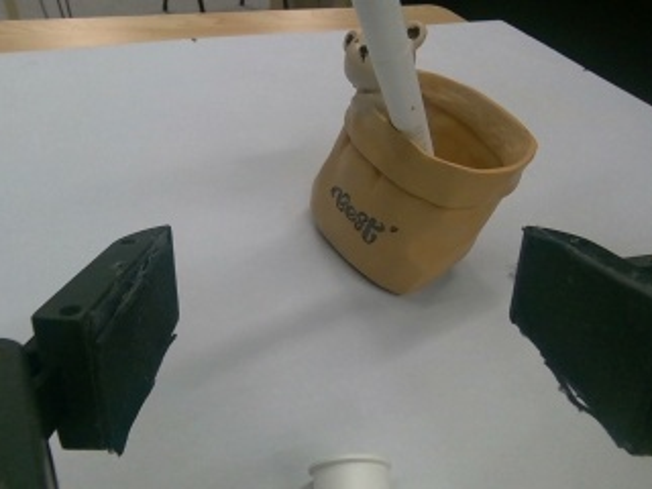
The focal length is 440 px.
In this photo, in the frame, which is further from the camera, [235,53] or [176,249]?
[235,53]

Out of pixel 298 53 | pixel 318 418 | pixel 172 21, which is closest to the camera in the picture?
pixel 318 418

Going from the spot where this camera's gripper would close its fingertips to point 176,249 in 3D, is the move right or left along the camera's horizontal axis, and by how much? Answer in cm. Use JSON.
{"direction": "left", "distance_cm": 7.4}

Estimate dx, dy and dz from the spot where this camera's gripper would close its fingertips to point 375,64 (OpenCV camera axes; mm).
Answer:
(13, -60, 32)

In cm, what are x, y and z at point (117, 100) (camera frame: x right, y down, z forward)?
(-13.6, -9.3, 27.8)

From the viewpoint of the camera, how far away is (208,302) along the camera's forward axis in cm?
19.0

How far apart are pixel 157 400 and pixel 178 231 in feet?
0.28

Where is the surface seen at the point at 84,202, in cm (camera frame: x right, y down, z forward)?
(-12.1, -2.1, 21.4)

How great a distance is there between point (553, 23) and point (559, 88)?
0.73m

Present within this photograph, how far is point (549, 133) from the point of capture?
0.38 m

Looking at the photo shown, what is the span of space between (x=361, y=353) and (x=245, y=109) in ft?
0.63

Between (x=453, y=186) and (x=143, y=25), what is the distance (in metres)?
0.37

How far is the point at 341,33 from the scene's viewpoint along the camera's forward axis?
16.87 inches

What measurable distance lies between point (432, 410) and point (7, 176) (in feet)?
0.76

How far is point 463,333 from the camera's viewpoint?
21.0 cm

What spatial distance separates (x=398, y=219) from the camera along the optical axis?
0.18 m

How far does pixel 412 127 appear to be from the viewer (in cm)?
16.7

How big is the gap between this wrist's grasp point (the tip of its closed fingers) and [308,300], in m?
0.10

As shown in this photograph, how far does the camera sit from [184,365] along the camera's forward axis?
168 millimetres

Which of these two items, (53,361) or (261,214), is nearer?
(53,361)

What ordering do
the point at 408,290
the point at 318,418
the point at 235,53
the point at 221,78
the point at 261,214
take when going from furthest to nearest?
the point at 235,53, the point at 221,78, the point at 261,214, the point at 408,290, the point at 318,418

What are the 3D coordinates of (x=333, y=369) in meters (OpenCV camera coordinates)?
(0.003, 0.051, 0.182)

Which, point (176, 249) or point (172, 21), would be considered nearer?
point (176, 249)

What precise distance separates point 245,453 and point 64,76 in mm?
272

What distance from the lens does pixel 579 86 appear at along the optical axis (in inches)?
18.10

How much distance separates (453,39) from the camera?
0.47 meters

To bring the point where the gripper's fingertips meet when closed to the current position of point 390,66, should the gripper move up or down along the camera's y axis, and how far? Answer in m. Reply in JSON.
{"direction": "up", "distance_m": 0.059}
